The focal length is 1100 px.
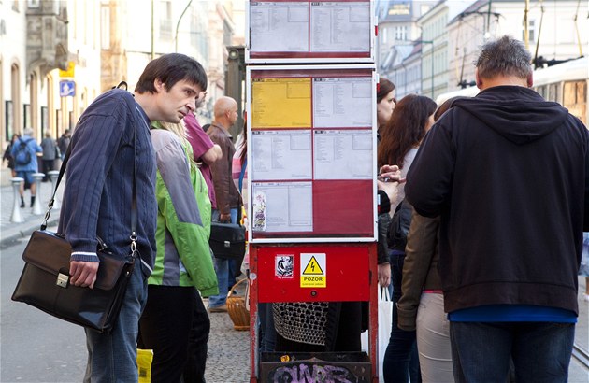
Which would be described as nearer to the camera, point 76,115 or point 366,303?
point 366,303

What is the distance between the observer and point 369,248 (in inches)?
208

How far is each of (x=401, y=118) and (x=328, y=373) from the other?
139cm

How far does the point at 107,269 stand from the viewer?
3.85 m

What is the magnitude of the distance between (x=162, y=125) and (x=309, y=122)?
27.5 inches

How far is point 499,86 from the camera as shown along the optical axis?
12.8 ft

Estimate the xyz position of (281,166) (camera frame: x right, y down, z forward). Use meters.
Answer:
(-0.06, -0.12, 5.23)

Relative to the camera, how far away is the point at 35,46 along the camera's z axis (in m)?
38.8

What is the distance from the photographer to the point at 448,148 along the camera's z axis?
3.84m

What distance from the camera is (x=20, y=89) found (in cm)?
3762

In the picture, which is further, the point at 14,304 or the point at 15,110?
the point at 15,110

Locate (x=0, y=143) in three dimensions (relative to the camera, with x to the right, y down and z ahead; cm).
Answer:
(-929, -152, 3491)

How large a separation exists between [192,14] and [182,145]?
249 feet

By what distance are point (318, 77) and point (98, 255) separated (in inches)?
69.1

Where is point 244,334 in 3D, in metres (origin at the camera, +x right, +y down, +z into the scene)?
(-0.39, 1.11, 8.51)

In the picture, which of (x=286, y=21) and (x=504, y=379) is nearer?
(x=504, y=379)

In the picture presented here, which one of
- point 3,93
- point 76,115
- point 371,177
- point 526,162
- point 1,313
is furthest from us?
point 76,115

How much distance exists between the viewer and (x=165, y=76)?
458 centimetres

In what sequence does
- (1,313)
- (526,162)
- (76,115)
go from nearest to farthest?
1. (526,162)
2. (1,313)
3. (76,115)

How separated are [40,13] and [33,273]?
120 feet

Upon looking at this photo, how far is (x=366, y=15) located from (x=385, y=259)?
1187mm

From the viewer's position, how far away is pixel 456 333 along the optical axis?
12.6ft

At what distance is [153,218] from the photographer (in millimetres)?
4086
